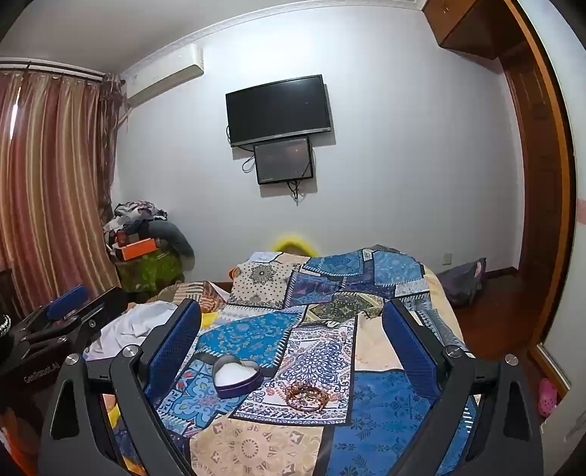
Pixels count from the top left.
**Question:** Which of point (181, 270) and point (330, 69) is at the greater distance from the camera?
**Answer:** point (181, 270)

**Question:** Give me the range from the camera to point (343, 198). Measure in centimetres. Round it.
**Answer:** 163

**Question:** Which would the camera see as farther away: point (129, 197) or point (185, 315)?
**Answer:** point (129, 197)

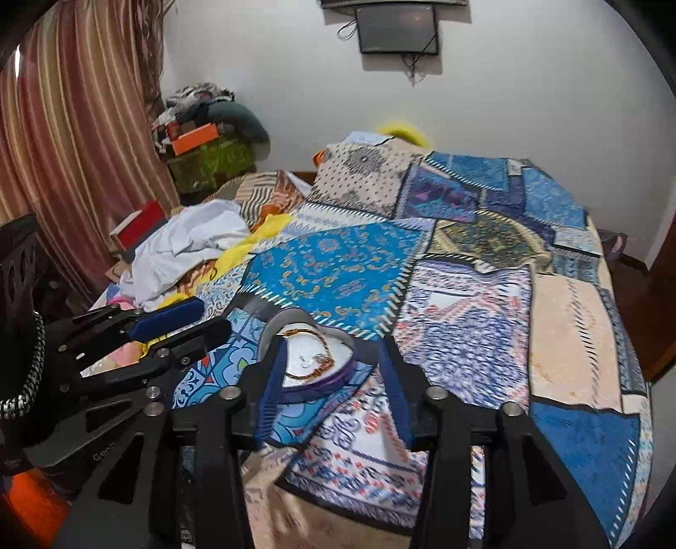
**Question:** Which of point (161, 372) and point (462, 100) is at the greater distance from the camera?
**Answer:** point (462, 100)

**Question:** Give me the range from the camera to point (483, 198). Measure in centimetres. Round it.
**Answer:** 56

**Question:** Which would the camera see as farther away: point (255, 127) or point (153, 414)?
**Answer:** point (255, 127)

